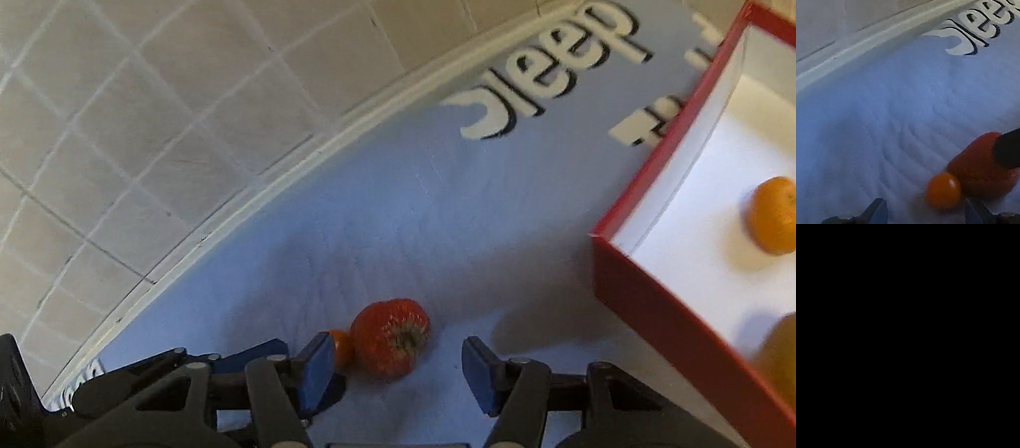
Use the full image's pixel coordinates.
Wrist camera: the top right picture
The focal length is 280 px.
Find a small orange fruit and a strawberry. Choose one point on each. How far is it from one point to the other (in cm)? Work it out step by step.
Small orange fruit: at (944, 190), depth ≈ 15.8 cm
Strawberry: at (985, 178), depth ≈ 15.8 cm
Gap across the image ≈ 2.5 cm
Depth gap = 15.8 − 15.8 = 0.0 cm
Total distance = √(gap across the image² + depth gap²) = √(2.5² + 0.0²) = 2.5 cm
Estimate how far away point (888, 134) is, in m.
0.203
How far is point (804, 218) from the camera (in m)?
0.149
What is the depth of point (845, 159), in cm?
18.3
